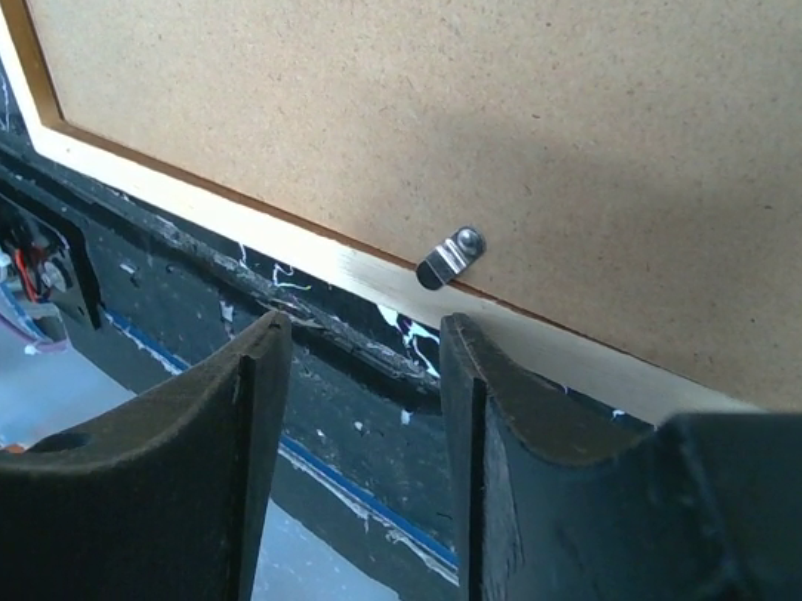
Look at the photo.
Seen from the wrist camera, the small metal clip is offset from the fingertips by 0.9in to the right.
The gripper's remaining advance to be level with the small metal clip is 0.4in.
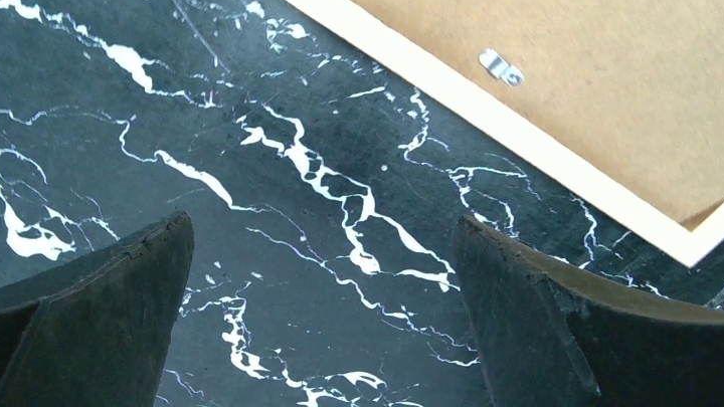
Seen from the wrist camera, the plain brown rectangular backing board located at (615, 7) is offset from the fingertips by 5.1in to the right.
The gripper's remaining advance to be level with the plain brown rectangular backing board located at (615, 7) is 3.7in.
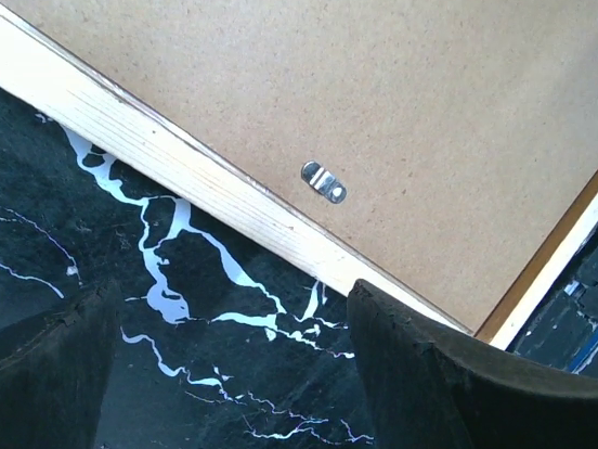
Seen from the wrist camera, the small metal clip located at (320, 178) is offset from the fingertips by 1.2in to the right.
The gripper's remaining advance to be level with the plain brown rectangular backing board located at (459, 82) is 3.1in.
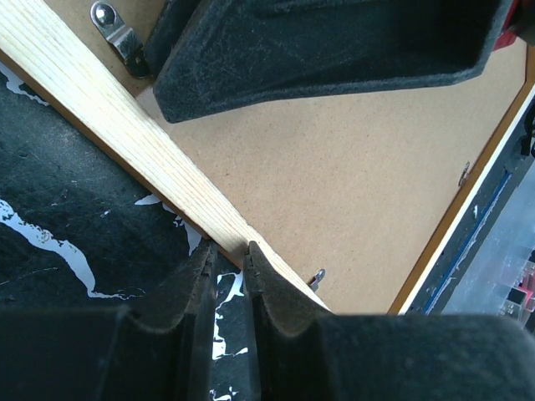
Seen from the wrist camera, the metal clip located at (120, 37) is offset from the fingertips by 1.2in to the left.
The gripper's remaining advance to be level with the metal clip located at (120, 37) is 0.8in.
